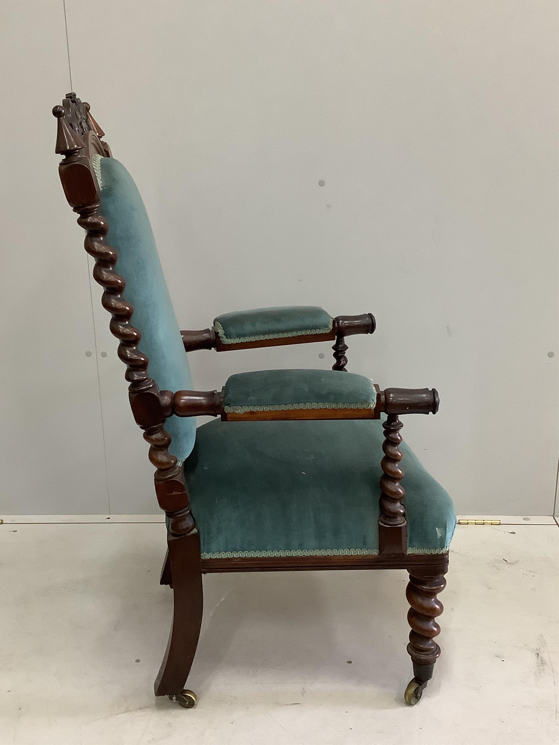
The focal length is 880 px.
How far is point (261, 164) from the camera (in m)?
2.20
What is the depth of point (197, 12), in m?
2.11
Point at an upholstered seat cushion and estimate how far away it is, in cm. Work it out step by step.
Position in the image: (305, 489)
Opposite edges: (186, 477), (450, 504)
Size in pixels = √((450 − 186)² + (504 − 477)²) = 265 px
Real size ≈ 49.2 cm
Distance from the camera = focal length × real size ÷ size in pixels = 880 × 49.2 ÷ 265 = 163.4 cm
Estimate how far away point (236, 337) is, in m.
1.92
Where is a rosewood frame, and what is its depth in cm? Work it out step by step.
Position in the image: (208, 401)
Opposite edges: (57, 106), (410, 701)
Size in pixels = √((410 − 57)² + (701 − 106)²) = 692 px
Real size ≈ 126.1 cm
Distance from the camera = focal length × real size ÷ size in pixels = 880 × 126.1 ÷ 692 = 160.4 cm
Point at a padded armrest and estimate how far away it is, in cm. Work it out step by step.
Position in the image: (298, 398)
Opposite edges: (159, 398), (437, 396)
Size in pixels = √((437 − 159)² + (398 − 396)²) = 278 px
Real size ≈ 48.2 cm
Distance from the camera = focal length × real size ÷ size in pixels = 880 × 48.2 ÷ 278 = 152.6 cm
